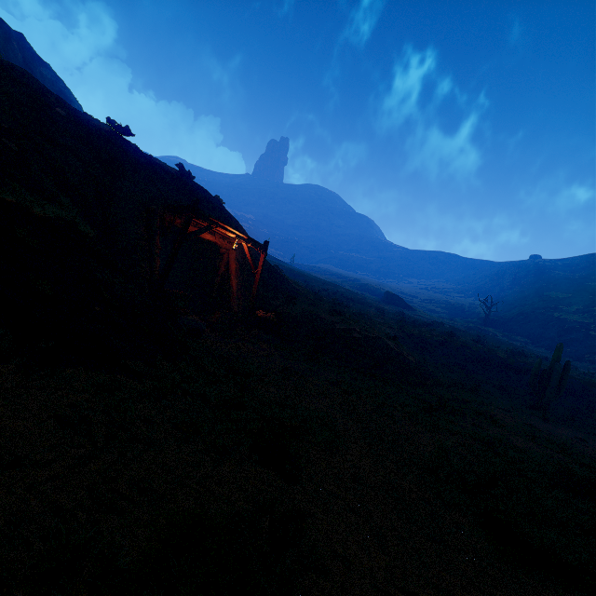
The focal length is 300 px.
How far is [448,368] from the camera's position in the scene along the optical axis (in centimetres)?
2223

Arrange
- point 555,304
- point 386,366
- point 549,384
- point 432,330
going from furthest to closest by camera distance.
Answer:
1. point 555,304
2. point 432,330
3. point 549,384
4. point 386,366

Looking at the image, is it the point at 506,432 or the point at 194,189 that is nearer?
the point at 506,432

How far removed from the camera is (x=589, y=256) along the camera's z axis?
2958 inches

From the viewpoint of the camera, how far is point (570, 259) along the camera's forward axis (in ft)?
257

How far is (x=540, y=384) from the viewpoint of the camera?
59.0 ft

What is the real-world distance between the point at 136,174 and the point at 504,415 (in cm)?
1925

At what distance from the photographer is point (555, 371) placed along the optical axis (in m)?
16.7

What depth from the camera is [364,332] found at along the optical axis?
16.4 metres

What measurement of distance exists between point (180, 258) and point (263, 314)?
794 cm

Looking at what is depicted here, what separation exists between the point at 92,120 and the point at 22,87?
238 centimetres

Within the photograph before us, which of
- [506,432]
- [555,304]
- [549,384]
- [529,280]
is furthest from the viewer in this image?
[529,280]

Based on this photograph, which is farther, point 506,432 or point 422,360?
point 422,360

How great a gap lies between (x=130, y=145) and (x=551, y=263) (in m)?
98.4

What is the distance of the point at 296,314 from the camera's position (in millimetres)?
16812

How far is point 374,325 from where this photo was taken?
903 inches

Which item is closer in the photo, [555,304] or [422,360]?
[422,360]

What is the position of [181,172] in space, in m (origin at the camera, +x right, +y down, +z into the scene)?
(-7.32, -7.85, 18.67)

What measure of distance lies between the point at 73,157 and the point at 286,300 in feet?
39.3

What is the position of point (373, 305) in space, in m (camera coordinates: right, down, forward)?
(11.29, 1.18, 44.31)

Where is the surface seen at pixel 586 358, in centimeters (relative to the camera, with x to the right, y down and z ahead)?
(3693, 782, 3819)

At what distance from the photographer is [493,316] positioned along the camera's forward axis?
201 ft

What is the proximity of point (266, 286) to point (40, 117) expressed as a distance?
12.6m
